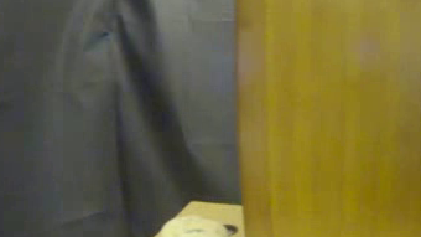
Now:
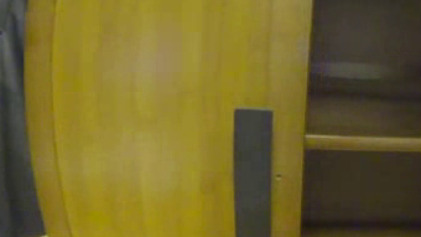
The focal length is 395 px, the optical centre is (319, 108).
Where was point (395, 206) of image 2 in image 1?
out of view
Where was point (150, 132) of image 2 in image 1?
[359, 96]
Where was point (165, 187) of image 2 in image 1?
[367, 141]
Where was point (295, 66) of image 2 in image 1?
out of view
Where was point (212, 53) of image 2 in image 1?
[408, 34]
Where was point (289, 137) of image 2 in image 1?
out of view
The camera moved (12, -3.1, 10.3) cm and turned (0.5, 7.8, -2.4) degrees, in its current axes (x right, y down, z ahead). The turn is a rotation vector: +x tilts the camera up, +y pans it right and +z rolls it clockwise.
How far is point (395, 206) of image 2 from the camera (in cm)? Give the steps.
Same point in image 1: out of view, so can't triangulate
Depth ≈ 68.1 cm
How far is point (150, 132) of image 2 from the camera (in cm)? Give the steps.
Same point in image 1: (359, 96)
Lens distortion: too large to triangulate
Depth ≈ 29.2 cm
